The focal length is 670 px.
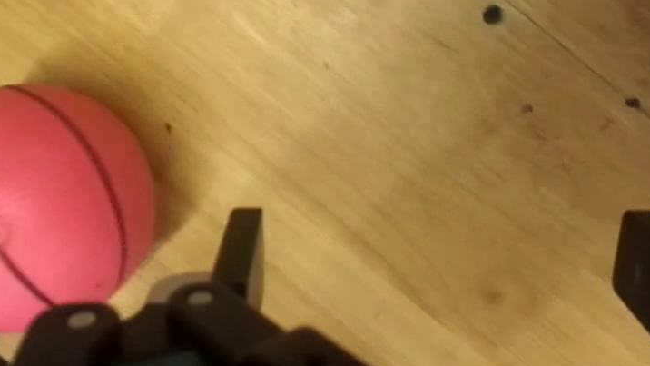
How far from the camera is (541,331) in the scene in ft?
1.194

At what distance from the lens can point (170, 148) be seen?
366 mm

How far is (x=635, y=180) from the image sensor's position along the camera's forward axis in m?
0.325

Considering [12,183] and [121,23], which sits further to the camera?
[121,23]

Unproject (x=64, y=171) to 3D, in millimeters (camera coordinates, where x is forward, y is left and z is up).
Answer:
(284, 112, 5)

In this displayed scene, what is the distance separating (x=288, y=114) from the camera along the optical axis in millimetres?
346

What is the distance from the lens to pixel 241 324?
0.109 m

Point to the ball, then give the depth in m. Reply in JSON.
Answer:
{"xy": [14, 209], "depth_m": 0.276}

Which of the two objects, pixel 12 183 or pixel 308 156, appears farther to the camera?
pixel 308 156

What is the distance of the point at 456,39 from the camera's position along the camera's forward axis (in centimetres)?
31.7

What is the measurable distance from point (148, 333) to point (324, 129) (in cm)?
23.9

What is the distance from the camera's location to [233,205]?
37.2cm

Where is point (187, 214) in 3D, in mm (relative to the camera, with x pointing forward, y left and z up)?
(379, 78, -18)

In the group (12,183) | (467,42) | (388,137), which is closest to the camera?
(12,183)

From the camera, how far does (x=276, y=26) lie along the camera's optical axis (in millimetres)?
331

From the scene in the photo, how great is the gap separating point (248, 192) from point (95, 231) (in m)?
0.095

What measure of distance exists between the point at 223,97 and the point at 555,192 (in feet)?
0.578

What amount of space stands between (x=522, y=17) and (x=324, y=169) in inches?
4.90
